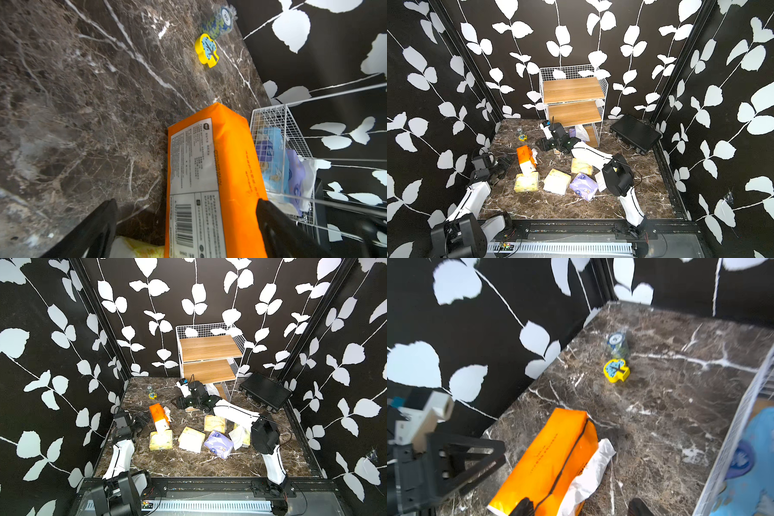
which closer to fingertip, the blue pack near column 771, row 461 or the orange box near column 547, row 458 Closest is the orange box.
